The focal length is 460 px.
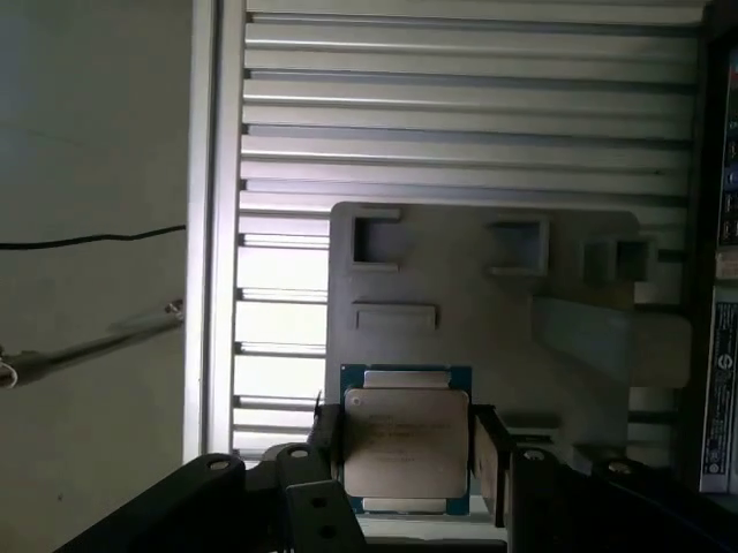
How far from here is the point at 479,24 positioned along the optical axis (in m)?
0.32

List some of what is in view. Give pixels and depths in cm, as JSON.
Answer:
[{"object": "cpu", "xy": [407, 437], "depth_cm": 15.5}, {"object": "grey fixture plate", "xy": [461, 288], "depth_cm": 32.1}]

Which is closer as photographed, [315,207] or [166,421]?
[315,207]

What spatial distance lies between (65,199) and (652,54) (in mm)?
1299

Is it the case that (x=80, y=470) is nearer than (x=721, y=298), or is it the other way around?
(x=721, y=298)

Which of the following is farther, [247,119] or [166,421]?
[166,421]

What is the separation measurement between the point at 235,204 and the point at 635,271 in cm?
27.6

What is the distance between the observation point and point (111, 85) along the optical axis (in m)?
1.15

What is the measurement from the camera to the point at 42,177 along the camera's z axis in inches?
45.78

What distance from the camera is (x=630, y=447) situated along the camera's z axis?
33.0 cm

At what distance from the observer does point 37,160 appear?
116.2 centimetres

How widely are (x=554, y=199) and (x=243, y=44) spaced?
25.0cm

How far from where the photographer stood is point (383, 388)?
15.5 cm

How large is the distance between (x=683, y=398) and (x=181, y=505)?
349 mm

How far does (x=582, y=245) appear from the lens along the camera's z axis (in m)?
0.32

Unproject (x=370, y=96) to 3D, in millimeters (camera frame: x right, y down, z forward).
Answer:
(0, -133, 324)

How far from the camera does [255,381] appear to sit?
0.33 m

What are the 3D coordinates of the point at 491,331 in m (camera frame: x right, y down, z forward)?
(0.086, 0.035, 0.322)
